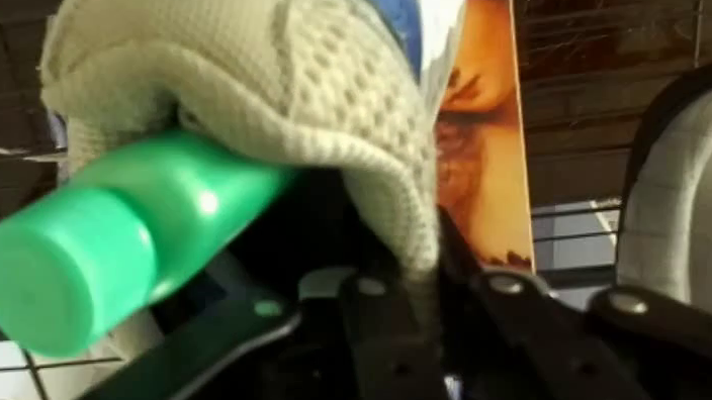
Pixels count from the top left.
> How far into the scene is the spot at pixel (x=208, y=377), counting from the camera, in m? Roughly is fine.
approx. 0.10 metres
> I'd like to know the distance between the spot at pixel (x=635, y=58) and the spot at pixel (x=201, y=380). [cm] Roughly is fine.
approx. 61 centimetres
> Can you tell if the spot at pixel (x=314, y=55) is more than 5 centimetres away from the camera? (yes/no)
yes
